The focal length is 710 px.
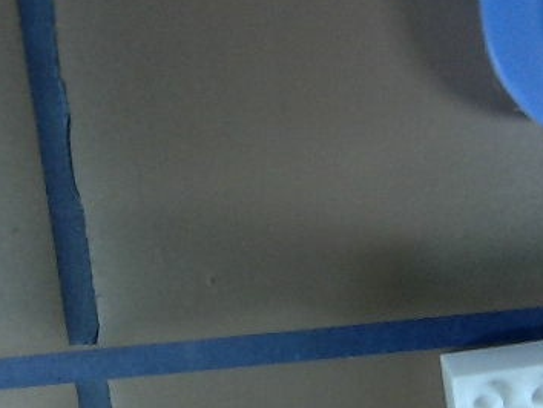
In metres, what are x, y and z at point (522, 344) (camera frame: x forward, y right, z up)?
(0.205, 0.074, -0.041)

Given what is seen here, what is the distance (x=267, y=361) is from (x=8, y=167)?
0.093 meters

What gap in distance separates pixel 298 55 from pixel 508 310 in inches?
3.75

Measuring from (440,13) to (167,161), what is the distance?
0.282 ft

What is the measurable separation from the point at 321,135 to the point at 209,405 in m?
0.087

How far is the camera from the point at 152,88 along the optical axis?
202 mm

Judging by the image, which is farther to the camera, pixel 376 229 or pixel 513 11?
pixel 376 229

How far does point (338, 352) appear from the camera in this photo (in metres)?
0.208

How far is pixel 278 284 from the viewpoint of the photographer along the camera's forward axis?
20.7 centimetres

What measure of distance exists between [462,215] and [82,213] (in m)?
0.109

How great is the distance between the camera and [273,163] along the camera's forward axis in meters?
0.203

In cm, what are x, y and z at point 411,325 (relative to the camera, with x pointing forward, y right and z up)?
(20.6, 4.1, -3.6)

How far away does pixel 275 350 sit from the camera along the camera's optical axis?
0.686 ft

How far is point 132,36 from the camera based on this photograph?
200 millimetres

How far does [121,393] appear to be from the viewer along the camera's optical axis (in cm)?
21.3

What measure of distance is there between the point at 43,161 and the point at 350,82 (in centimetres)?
9.0

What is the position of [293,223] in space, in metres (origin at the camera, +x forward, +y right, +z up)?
(0.204, 0.006, -0.006)

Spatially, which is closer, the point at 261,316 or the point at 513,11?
the point at 513,11

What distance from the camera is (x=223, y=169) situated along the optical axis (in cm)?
20.4

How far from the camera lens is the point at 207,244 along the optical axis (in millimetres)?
206

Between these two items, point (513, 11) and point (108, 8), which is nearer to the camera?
point (513, 11)
